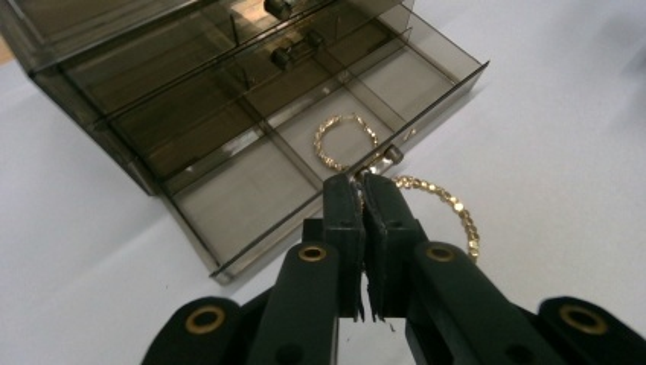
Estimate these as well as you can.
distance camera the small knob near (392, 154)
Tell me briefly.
Looks like 21 centimetres.

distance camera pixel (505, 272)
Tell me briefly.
Looks like 20 centimetres.

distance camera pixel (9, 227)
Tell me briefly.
Looks like 19 centimetres.

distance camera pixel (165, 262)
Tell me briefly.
Looks like 19 centimetres.

